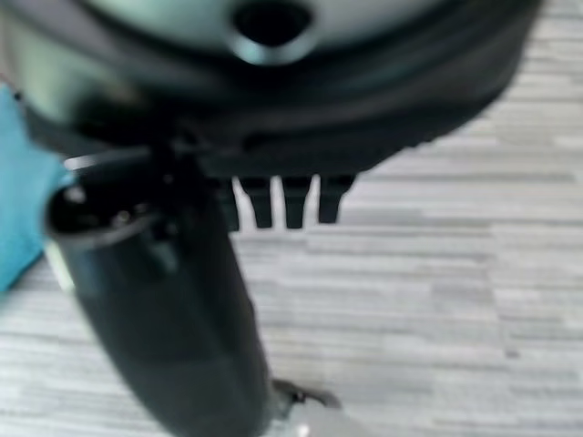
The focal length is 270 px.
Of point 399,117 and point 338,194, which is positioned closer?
point 399,117

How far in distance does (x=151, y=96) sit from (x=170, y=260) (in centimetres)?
3.3

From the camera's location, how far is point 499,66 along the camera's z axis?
5.3 cm

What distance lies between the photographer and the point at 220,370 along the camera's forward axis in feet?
0.257

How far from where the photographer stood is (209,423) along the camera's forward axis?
89 mm

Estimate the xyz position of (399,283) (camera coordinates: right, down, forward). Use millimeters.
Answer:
(246, 126, 622)

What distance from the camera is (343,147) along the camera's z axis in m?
0.063

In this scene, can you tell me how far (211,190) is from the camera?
0.071 m

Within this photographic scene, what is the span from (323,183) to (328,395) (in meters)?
0.568

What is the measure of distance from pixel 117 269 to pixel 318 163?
50 millimetres

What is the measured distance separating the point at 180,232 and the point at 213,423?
69 millimetres

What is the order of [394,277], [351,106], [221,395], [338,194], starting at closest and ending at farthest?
[351,106]
[221,395]
[338,194]
[394,277]

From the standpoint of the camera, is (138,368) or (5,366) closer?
(138,368)

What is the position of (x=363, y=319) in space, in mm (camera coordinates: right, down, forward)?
(160, 200, 601)

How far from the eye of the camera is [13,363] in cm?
64.8

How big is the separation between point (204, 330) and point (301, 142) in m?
0.053

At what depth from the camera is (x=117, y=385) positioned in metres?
0.595

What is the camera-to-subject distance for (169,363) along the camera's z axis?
0.071m

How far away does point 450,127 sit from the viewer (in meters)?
0.061

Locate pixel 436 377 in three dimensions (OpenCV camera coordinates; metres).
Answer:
(0.294, 0.301, 0.554)

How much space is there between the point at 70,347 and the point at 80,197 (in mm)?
796

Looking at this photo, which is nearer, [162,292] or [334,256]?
[162,292]

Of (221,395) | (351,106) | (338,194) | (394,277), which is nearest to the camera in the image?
(351,106)
